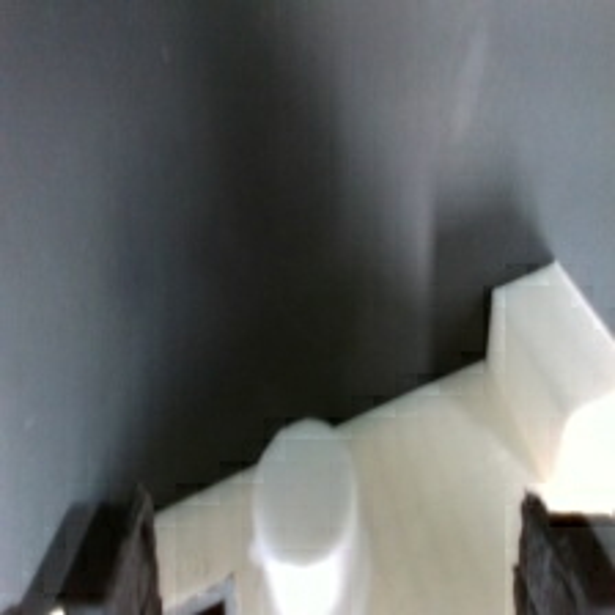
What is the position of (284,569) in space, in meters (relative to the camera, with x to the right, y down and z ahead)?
(-0.005, 0.027, 0.079)

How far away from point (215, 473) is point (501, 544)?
0.072 meters

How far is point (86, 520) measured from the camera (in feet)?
0.244

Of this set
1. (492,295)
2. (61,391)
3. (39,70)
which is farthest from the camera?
(492,295)

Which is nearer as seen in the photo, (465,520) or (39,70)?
(39,70)

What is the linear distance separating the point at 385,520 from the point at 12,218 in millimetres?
89

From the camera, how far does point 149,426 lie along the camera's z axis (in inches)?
4.19

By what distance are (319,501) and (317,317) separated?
33 mm

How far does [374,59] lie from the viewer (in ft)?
0.297

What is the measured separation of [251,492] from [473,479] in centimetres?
5.8

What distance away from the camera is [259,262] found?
0.099 metres

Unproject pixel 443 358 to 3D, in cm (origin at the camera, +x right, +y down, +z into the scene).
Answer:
(3.8, 0.9, 12.5)

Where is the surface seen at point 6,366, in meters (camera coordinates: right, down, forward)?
(-0.064, 0.008, 0.092)

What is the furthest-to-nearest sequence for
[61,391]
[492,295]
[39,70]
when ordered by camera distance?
1. [492,295]
2. [61,391]
3. [39,70]

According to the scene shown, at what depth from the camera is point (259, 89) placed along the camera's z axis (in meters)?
0.086

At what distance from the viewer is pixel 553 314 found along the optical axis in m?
0.115

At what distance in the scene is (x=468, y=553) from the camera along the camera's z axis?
0.332ft

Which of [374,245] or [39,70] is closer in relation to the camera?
[39,70]

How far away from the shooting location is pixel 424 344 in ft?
0.400

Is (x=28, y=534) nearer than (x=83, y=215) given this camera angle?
No

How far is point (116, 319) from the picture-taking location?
9.5 centimetres

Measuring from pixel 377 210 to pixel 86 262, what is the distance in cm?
6.4
